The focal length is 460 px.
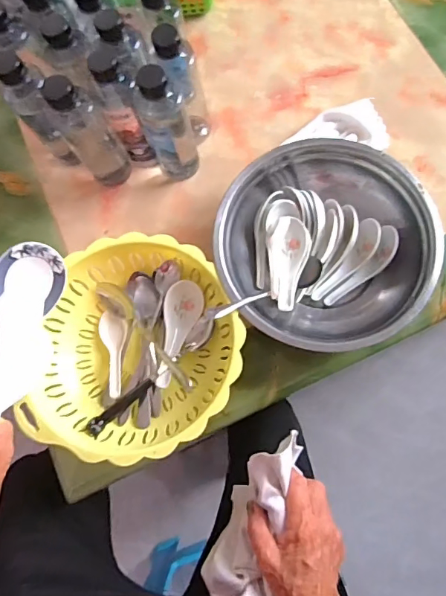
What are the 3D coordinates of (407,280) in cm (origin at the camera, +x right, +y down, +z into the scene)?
(22.3, -2.2, 53.1)

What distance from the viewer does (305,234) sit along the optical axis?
1.821 ft

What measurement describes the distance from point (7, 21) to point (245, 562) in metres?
0.638

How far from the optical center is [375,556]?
106.6 centimetres

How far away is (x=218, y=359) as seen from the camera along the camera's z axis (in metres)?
0.549

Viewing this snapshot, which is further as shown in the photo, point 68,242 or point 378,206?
point 68,242

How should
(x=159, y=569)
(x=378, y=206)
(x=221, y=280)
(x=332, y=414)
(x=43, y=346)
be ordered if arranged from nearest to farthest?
(x=43, y=346) < (x=221, y=280) < (x=378, y=206) < (x=159, y=569) < (x=332, y=414)

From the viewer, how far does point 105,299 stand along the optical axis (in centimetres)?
59.0

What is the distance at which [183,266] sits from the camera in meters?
0.564

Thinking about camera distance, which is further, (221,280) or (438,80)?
(438,80)

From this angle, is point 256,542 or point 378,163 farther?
point 378,163

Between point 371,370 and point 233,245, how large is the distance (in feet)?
2.005

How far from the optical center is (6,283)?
45.2 cm

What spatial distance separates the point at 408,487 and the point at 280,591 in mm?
739

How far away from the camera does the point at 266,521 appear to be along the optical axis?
1.499ft

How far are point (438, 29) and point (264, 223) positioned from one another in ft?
1.406

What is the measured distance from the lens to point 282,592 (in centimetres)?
42.4

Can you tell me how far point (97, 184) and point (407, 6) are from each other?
54.9 centimetres

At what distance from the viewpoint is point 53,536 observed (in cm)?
60.0

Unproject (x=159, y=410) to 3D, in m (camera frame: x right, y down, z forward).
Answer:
(-0.072, 0.130, 0.551)

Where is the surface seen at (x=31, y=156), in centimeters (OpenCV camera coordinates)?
(-27.1, -20.3, 67.1)

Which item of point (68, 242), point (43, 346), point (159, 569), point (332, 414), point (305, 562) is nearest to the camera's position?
point (305, 562)

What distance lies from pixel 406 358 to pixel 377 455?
23.3 cm
